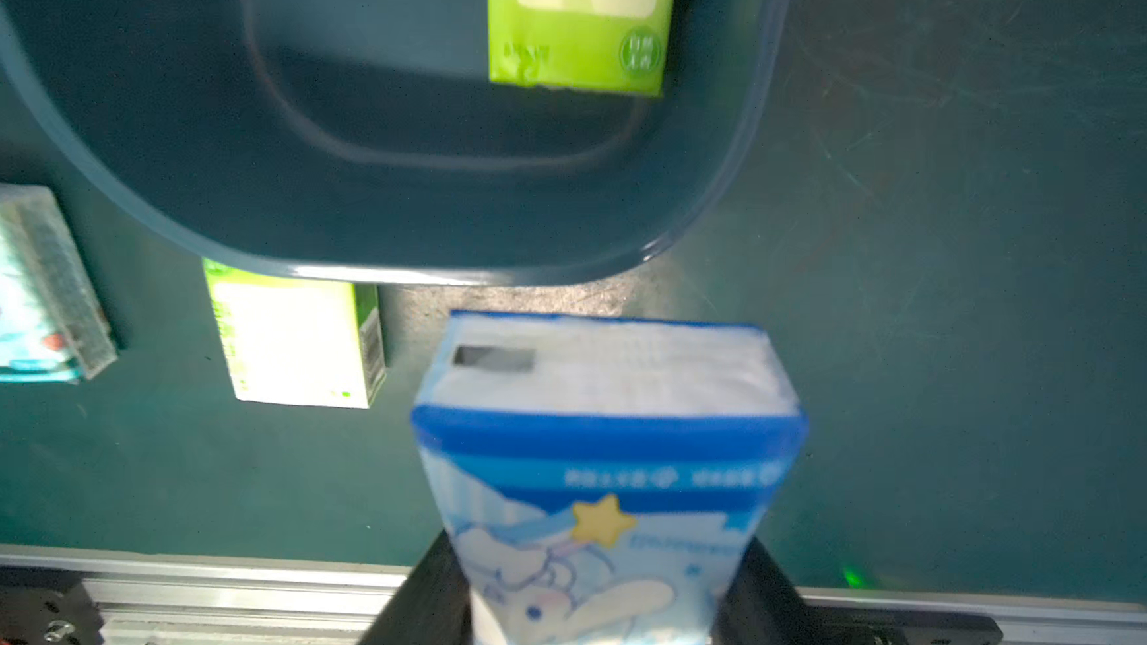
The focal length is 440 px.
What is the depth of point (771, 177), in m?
0.178
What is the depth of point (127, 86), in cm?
10.5
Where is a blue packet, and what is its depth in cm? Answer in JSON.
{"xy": [610, 439], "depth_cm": 5.5}
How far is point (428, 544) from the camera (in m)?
0.261
